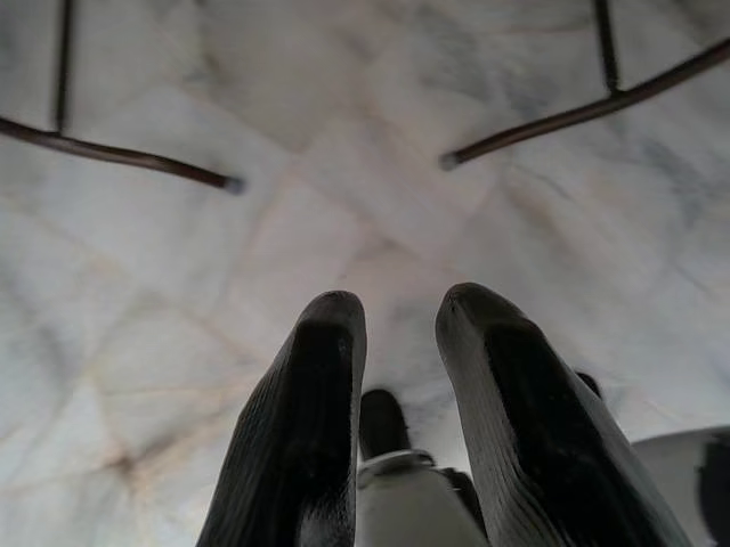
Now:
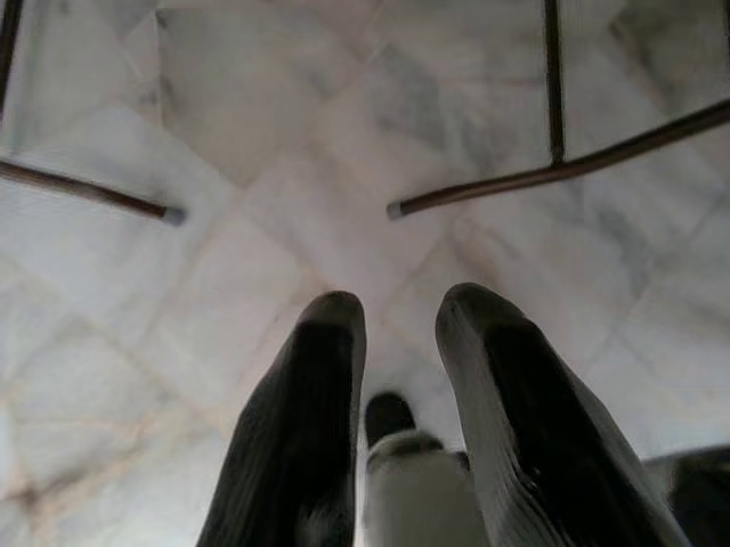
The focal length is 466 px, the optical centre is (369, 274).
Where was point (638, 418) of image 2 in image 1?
[703, 343]
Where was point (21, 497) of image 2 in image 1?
[117, 465]
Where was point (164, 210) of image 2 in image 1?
[223, 180]
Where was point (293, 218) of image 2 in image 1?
[349, 178]
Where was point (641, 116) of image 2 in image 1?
[675, 54]
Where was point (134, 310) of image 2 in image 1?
[204, 279]
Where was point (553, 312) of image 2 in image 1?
[611, 248]
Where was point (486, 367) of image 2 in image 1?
on the gripper
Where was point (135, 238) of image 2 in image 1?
[197, 211]
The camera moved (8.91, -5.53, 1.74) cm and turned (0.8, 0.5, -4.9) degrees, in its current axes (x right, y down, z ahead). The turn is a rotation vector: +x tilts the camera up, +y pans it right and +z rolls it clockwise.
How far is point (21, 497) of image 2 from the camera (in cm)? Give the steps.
Same point in image 1: (117, 465)
Lens distortion: small
Without the rotation = (117, 465) rotated by (-0.8, -0.5, 4.9) degrees = (94, 451)
Shift in x = 94 - 21 = 73 px
Pixels from centre = 94 - 369 = -275 px
Depth = (focal length · move right - pixels from centre · move ahead) / shift = (466 · 8.91 - (-275) · 1.74) / 73 = (4152.06 - (-478.5)) / 73 = 4630.56 / 73 = 63.4 cm
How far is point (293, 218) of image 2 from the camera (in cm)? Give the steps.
Same point in image 1: (349, 178)
Lens distortion: small
Without the rotation = (349, 178) rotated by (-0.8, -0.5, 4.9) degrees = (353, 183)
Shift in x = 353 - 293 = 60 px
Pixels from centre = 353 - 369 = -16 px
Depth = (focal length · move right - pixels from centre · move ahead) / shift = (466 · 8.91 - (-16) · 1.74) / 60 = (4152.06 - (-27.84)) / 60 = 4179.9 / 60 = 69.7 cm
